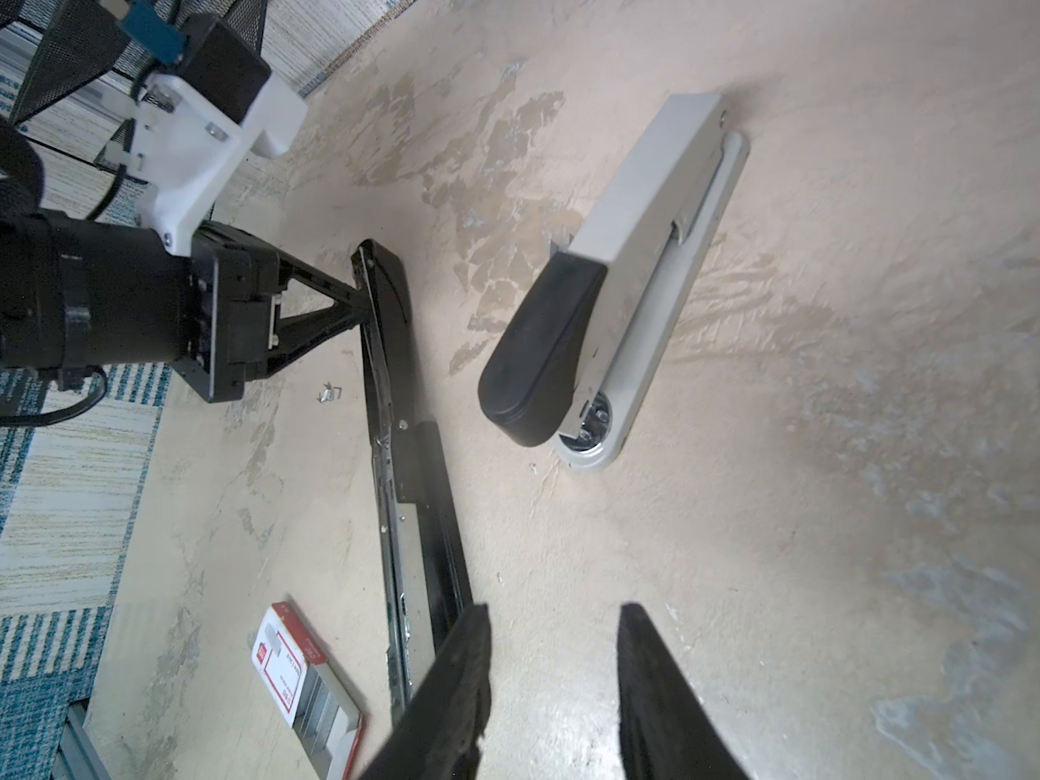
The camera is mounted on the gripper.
1. If someone behind the camera can't find the black handle @ [543, 341], should I say check to the left or right of the staples @ [325, 709]?
right
2. To check whether a tray fits between them, you run a ruler from the staples @ [325, 709] toward the black handle @ [543, 341]. Which way in the picture does it point, left or right?
right
3. Consider two claims. First: the staples @ [325, 709] is farther from the lens than the black handle @ [543, 341]. Second: the black handle @ [543, 341] is farther from the lens than the staples @ [325, 709]. Which one is correct, the second claim or the first claim?
the first claim
4. If a lamp at the camera lit two equally pale objects, which would get less light, the black handle @ [543, 341] or the staples @ [325, 709]?
the staples
